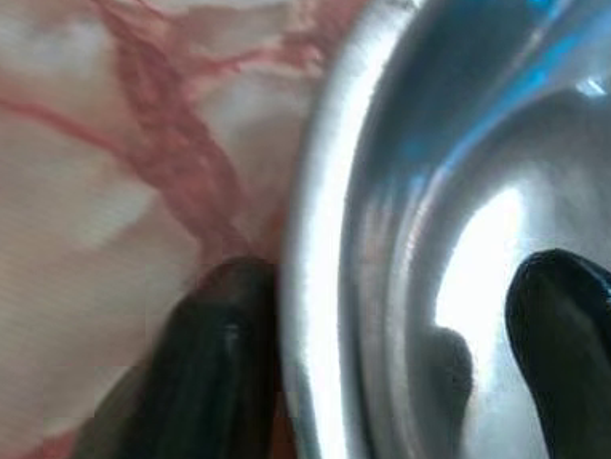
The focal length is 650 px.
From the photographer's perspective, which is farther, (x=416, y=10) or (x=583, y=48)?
(x=583, y=48)

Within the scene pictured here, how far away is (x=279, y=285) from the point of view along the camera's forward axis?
0.075m

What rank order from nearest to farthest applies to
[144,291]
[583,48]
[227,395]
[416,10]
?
[227,395] < [416,10] < [144,291] < [583,48]

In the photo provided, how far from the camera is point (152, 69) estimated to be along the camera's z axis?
128mm

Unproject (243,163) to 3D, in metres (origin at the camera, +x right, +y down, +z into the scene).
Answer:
(-0.012, -0.012, 0.125)

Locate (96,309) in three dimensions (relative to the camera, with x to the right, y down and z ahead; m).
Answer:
(-0.034, 0.013, 0.108)

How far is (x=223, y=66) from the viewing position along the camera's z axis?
132mm

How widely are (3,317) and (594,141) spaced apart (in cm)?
12.0

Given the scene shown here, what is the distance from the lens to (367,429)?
66 millimetres

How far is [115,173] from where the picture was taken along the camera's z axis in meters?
0.118

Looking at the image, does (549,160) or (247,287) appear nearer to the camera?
(247,287)

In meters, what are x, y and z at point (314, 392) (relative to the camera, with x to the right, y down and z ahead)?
(0.001, 0.017, 0.067)

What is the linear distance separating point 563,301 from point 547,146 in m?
0.062

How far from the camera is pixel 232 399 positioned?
6.5 centimetres

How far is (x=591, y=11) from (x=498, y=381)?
0.075 m

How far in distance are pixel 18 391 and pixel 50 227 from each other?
0.026 m

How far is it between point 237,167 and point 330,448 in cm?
7.1

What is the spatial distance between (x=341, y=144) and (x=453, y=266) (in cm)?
4.7

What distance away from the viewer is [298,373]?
6.8 cm

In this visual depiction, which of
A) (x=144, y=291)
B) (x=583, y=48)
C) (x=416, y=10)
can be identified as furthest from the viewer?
(x=583, y=48)

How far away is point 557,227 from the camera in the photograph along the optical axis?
130 mm

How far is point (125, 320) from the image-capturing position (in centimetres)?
10.9

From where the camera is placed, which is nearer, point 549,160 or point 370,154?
point 370,154
